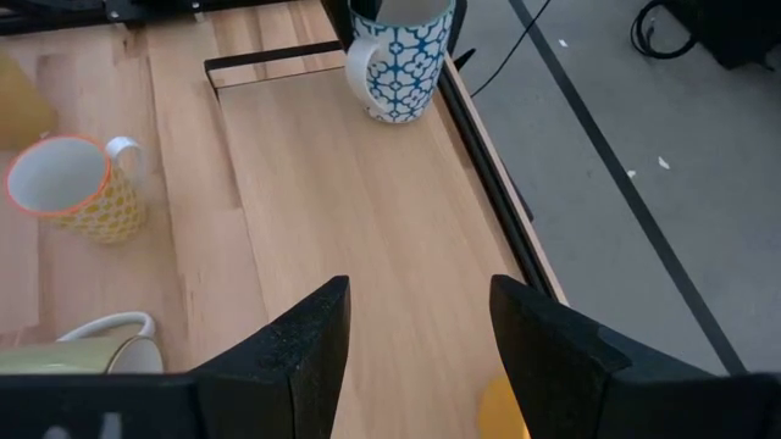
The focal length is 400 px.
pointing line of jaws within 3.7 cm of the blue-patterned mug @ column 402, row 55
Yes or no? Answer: No
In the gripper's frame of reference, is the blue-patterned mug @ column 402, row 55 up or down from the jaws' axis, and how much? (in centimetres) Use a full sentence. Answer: The up/down move of the end effector in its own frame that lines it up with the blue-patterned mug @ column 402, row 55 is 6.8 cm up.
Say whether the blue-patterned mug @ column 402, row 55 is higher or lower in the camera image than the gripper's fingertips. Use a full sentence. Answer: The blue-patterned mug @ column 402, row 55 is higher in the camera image.
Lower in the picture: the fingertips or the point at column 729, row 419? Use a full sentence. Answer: The point at column 729, row 419 is lower in the picture.
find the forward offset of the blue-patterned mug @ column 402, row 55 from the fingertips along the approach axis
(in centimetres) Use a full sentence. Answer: In the gripper's forward direction, the gap from the tips to the blue-patterned mug @ column 402, row 55 measures 21.9 cm.
